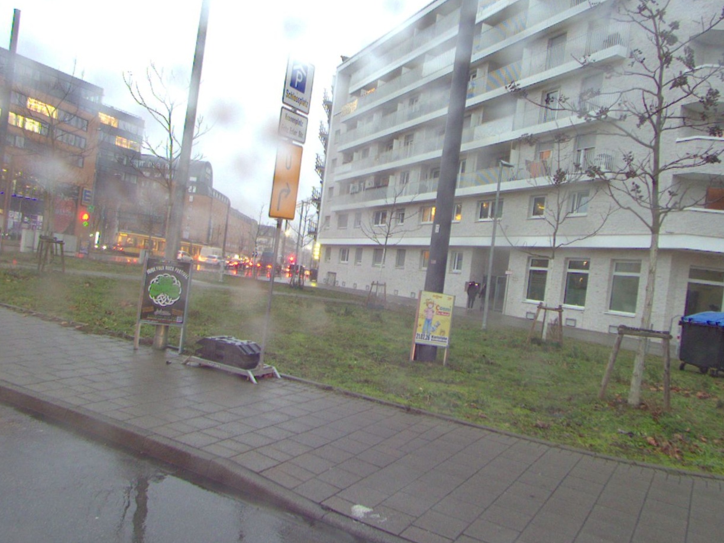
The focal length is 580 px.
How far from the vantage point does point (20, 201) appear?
32.0m

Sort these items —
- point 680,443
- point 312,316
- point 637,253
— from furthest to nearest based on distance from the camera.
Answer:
1. point 637,253
2. point 312,316
3. point 680,443

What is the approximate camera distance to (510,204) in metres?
33.5

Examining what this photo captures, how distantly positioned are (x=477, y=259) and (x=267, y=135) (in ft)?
103

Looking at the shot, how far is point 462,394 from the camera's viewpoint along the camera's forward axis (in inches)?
316

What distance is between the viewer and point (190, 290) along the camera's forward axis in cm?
820

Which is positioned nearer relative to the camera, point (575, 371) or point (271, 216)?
point (271, 216)

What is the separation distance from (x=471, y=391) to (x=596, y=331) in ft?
70.2

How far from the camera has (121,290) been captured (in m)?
16.7

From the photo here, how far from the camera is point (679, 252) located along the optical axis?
2489 cm

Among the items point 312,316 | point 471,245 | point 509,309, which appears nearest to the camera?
point 312,316

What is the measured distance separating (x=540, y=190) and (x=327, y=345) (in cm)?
2373

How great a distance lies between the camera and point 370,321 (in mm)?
17093

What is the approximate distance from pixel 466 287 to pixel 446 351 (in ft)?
90.7

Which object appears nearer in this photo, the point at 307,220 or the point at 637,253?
the point at 307,220

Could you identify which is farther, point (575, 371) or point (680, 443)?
point (575, 371)

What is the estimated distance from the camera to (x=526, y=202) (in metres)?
32.4

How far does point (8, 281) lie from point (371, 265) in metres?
36.2

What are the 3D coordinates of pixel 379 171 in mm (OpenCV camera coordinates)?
(1347, -7818, 47786)

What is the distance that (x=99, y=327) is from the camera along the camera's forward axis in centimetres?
917

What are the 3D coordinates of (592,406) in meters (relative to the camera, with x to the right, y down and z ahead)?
(3.02, 1.70, 7.74)

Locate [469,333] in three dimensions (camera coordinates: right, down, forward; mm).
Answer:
(3278, 1817, 17964)

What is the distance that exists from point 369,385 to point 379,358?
2644 millimetres
